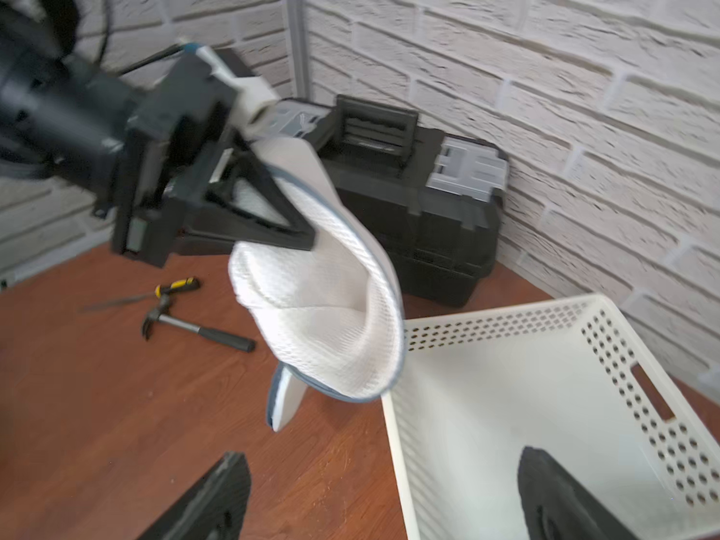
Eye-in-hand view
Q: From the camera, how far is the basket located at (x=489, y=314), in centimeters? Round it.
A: 43 cm.
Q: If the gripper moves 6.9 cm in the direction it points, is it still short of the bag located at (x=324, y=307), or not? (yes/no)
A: Yes.
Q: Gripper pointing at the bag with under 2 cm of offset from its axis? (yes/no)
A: No.
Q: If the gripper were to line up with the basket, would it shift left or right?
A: Right.
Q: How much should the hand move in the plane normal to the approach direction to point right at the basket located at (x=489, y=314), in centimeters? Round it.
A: 14 cm to the right, 14 cm down.
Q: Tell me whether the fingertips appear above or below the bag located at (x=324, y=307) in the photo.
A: Below.
